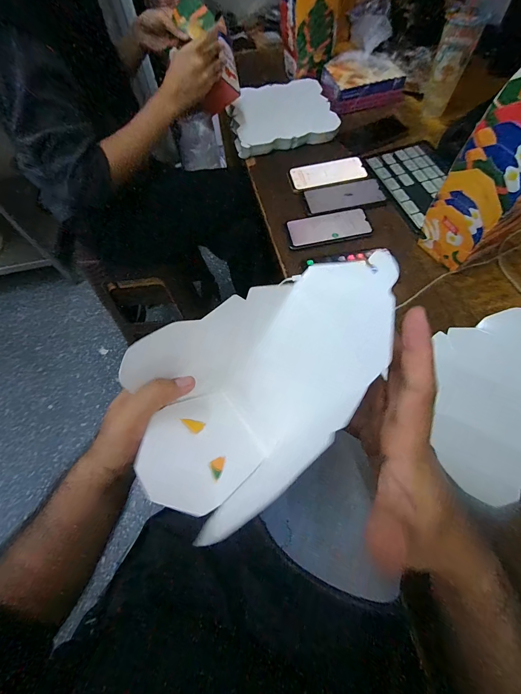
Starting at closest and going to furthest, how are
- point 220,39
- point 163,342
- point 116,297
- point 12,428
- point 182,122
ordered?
point 163,342 < point 220,39 < point 116,297 < point 12,428 < point 182,122

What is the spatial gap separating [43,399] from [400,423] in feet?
5.14

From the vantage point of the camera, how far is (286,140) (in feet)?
2.27

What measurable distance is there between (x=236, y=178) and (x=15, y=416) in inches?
52.75

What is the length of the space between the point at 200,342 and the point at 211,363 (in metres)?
0.03

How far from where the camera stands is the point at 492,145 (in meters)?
0.38

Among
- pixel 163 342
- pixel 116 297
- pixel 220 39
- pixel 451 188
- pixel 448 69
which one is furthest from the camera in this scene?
pixel 116 297

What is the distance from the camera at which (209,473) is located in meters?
0.28

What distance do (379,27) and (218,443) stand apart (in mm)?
985

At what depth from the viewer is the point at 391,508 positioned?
19.8 centimetres

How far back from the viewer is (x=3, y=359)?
1.41 metres

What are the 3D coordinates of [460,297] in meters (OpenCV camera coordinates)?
(0.342, -0.086, 0.521)

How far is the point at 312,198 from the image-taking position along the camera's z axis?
644mm

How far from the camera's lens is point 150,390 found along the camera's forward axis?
256mm

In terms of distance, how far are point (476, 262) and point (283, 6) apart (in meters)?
0.75

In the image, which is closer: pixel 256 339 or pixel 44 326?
pixel 256 339

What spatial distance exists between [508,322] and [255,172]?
0.60m

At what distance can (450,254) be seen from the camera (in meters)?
0.52

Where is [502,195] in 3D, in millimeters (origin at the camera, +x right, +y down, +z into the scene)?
(315, -197, 396)

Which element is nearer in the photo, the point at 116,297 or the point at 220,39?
the point at 220,39

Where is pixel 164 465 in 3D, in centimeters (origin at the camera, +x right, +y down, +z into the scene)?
(-8.2, 10.2, 26.1)

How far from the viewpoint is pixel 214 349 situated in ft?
0.91

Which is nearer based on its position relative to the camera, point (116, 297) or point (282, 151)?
point (282, 151)
